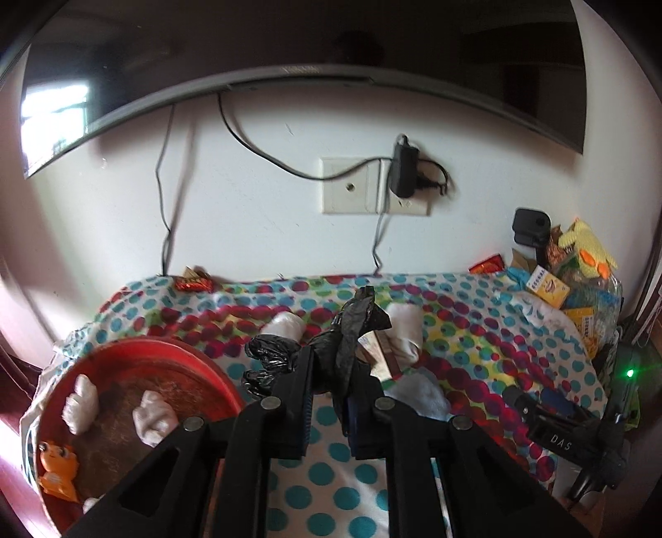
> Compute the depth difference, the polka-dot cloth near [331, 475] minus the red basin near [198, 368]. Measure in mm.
-69 millimetres
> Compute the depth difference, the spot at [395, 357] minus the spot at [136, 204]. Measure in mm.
-50 millimetres
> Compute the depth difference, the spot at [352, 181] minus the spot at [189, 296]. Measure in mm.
-53 millimetres
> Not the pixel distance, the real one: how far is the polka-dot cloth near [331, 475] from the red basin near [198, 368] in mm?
186 millimetres
